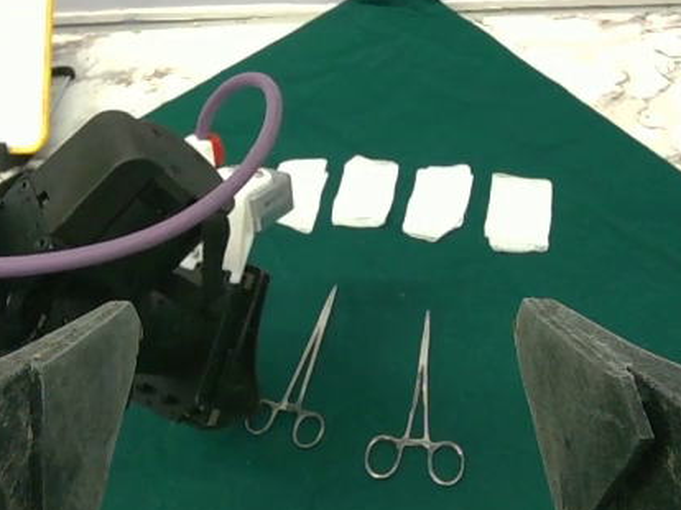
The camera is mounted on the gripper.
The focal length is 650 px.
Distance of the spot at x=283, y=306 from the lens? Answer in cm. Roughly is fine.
52 cm
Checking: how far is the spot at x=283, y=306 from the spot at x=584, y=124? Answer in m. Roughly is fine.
0.30 m
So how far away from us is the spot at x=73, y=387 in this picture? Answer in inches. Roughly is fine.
5 in
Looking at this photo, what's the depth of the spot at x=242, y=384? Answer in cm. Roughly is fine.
43 cm
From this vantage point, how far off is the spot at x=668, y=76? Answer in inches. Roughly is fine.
22 in
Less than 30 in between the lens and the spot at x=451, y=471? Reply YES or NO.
YES
